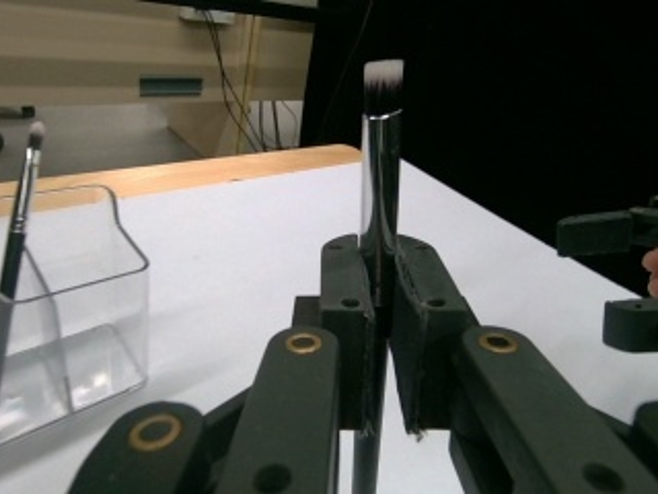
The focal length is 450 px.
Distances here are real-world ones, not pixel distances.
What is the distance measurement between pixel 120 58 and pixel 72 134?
647 millimetres

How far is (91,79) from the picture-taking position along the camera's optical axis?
4.253 feet

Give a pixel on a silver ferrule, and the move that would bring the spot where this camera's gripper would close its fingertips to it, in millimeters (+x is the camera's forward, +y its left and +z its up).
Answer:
(381, 175), offset (-22, 0, 21)

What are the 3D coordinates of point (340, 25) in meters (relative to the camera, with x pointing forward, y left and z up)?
(1.399, -0.036, 0.698)

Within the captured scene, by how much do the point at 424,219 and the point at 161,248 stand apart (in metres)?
0.29

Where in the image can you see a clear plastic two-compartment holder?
[87, 309]

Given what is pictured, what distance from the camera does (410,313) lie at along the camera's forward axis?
0.08m

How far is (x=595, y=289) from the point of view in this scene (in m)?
0.47

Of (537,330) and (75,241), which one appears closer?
(75,241)

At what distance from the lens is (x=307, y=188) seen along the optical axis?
515 millimetres

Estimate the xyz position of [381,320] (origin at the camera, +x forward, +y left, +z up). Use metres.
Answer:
(0.097, -0.011, -0.016)

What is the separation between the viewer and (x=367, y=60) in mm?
1447

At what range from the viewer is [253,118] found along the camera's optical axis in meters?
1.84

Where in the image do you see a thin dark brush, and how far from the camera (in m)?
(9, 268), 0.204 m

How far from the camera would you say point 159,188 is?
18.93 inches

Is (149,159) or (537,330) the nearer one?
(537,330)

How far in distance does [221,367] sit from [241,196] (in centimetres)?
22.7

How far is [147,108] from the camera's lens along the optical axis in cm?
220.7

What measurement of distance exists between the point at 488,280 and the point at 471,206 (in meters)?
0.17

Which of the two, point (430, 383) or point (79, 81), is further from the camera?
point (79, 81)
